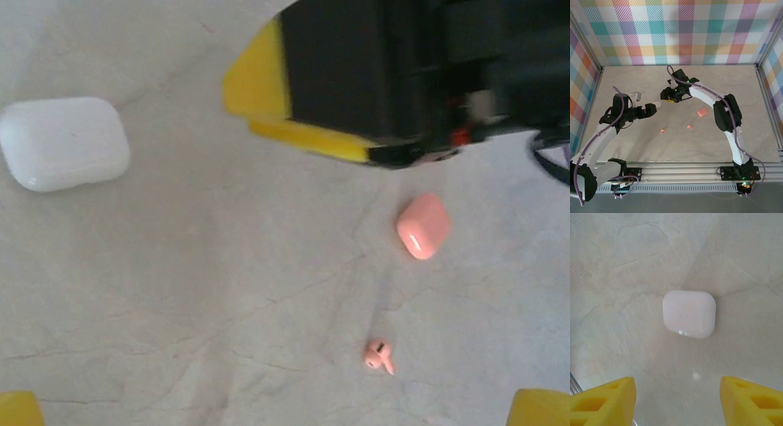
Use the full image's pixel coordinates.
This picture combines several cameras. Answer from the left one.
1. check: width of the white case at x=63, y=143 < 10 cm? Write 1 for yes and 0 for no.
1
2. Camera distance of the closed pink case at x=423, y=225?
38.1 cm
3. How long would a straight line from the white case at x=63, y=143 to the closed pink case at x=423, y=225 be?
27.9 cm
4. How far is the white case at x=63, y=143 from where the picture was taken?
22.1 cm
